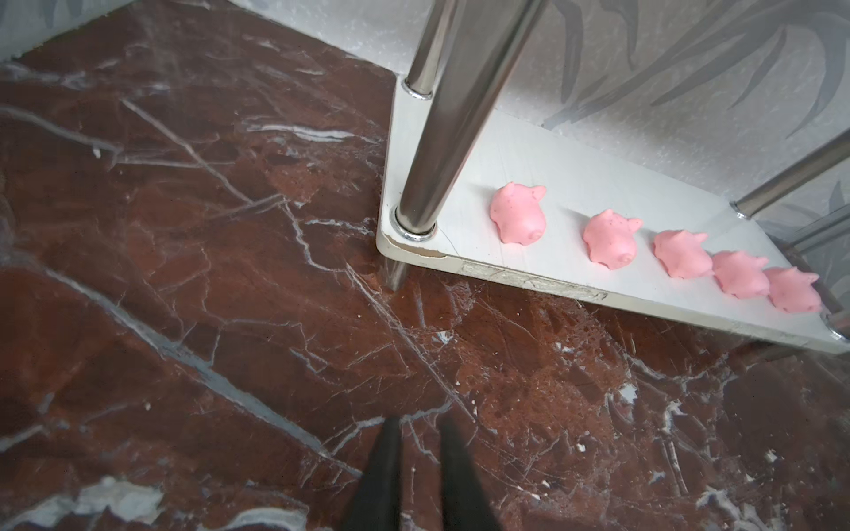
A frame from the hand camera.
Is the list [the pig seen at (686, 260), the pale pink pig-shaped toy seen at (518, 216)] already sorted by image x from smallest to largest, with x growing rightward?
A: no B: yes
A
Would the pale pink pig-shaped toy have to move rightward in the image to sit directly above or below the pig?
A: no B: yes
B
